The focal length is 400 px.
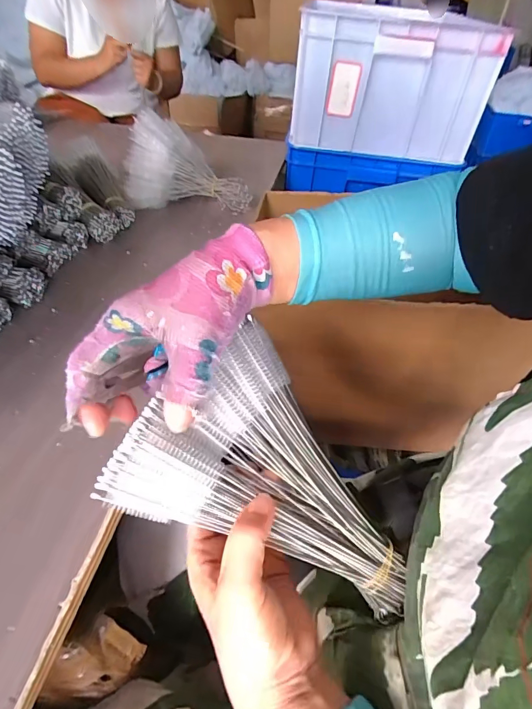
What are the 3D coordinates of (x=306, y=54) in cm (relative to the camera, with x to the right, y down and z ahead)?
(8.5, -63.0, 85.0)

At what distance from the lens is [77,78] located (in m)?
1.30

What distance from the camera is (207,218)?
27.67 inches

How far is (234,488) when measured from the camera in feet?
0.83

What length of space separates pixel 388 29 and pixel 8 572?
981 millimetres

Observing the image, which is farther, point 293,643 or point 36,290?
point 36,290

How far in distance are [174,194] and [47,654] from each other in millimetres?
663

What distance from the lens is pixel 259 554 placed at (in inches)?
8.85

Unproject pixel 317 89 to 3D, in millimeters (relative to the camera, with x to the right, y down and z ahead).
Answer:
(120, -617, 943)

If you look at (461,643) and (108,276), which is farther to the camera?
(108,276)

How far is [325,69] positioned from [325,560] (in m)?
0.97

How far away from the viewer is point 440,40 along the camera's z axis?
0.72 metres

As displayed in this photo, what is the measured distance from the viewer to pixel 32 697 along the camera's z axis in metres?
0.24

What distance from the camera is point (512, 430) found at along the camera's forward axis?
19.8 centimetres

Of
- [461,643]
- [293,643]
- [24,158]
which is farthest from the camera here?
[24,158]

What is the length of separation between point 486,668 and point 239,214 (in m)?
0.71

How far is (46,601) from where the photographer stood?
26.9 cm

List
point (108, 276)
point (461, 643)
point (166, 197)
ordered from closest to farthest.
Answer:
1. point (461, 643)
2. point (108, 276)
3. point (166, 197)

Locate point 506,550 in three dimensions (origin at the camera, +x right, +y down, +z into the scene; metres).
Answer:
(0.103, 0.084, 0.173)

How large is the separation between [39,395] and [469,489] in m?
0.38

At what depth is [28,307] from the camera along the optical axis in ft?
1.64

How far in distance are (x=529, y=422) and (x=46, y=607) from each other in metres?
0.31
